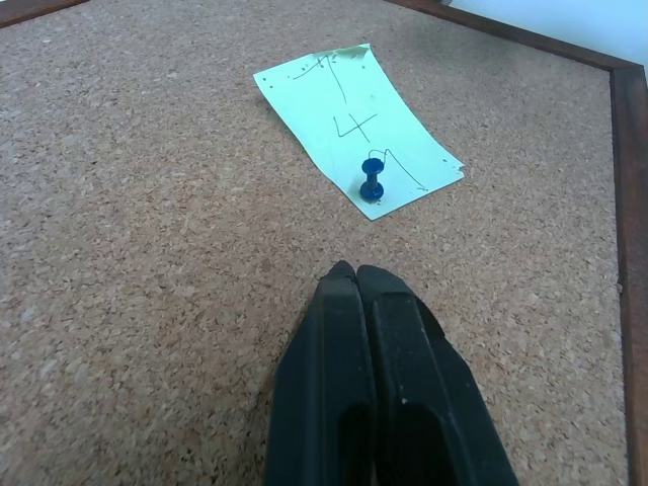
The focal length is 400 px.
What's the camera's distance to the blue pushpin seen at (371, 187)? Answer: Estimated at 12.9 cm.
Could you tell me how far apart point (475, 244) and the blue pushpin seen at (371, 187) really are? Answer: About 3.8 cm.
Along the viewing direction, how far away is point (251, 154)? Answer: It's about 13.9 cm away.
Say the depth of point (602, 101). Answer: About 20.5 cm from the camera.
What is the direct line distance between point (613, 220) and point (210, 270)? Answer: They're about 14.2 cm apart.
